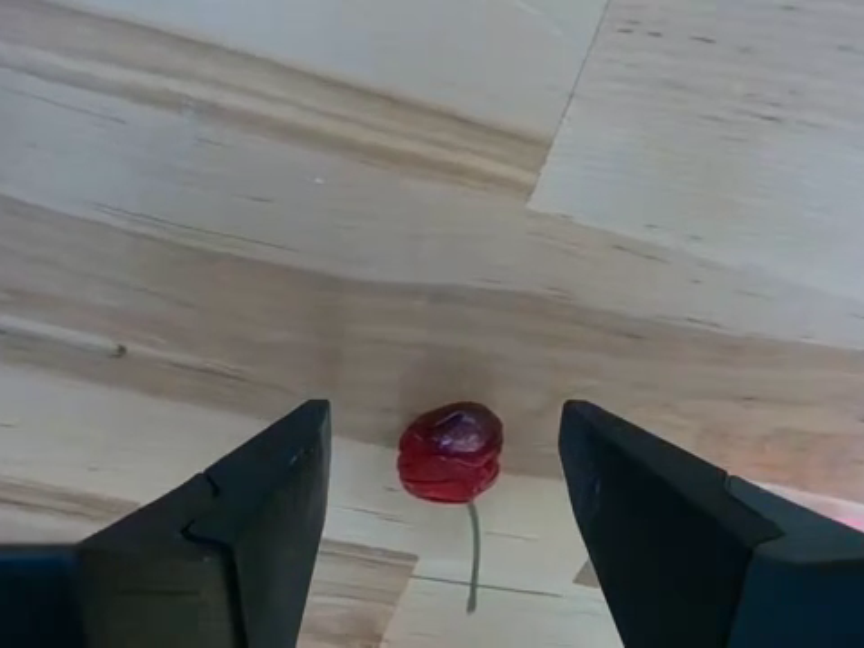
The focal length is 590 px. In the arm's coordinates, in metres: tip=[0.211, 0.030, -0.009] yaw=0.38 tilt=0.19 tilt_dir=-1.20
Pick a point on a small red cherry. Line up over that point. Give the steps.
Small red cherry: pixel (452, 452)
Where the gripper would land: (458, 431)
Error right in the image ≈ -0.002 m
Error up in the image ≈ 0.000 m
Image right, in the arm's axes = (cos(yaw), sin(yaw)) = (cos(0.38), sin(0.38)) = (0.929, 0.371)
Image up, in the arm's axes = (-sin(yaw), cos(yaw)) = (-0.371, 0.929)
Move = error right × image right + error up × image up = -0.002 × (0.929, 0.371) + 0.000 × (-0.371, 0.929) = (-0.002, -0.001) m
Target = tip + move = (0.211, 0.030) + (-0.002, -0.001) = (0.209, 0.029) m
Length of the move = √((-0.002)² + (-0.001)²) = 0.002 m
Lined up before moving (within 0.02 m)? 0.002 < 0.02, so yes
